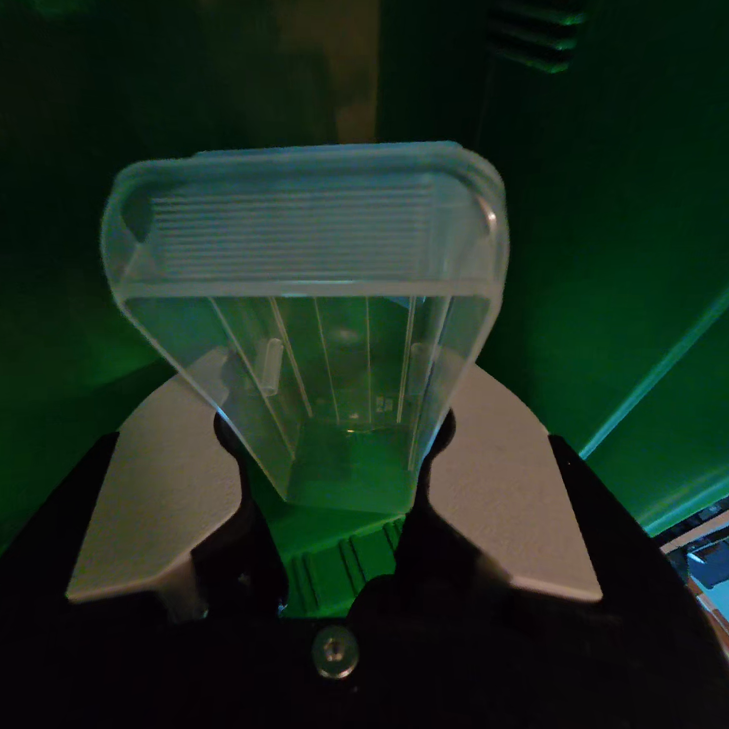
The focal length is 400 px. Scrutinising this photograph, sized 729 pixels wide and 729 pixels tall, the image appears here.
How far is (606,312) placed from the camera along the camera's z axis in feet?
0.34

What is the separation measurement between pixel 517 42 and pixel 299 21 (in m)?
0.05

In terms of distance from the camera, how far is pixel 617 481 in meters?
0.12

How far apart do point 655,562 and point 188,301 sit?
0.303ft

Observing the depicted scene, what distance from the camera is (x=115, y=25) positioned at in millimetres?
74

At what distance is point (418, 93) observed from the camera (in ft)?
0.34

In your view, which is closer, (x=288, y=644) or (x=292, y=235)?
(x=288, y=644)

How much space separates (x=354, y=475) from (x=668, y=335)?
0.11m

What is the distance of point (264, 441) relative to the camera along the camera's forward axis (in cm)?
11.7

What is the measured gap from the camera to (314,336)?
11.7cm

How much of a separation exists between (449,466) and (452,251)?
0.140 ft

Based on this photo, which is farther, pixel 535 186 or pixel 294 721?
pixel 535 186

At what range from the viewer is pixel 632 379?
0.335ft

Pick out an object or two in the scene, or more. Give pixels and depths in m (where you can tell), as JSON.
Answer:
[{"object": "green bin", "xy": [631, 209], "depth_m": 0.089}, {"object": "clear plastic drawer", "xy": [302, 292]}]

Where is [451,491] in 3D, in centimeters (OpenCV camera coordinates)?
(1.6, 2.5, 7.7)

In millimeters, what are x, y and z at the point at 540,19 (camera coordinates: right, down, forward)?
(36, -71, 89)

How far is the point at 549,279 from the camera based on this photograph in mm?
114
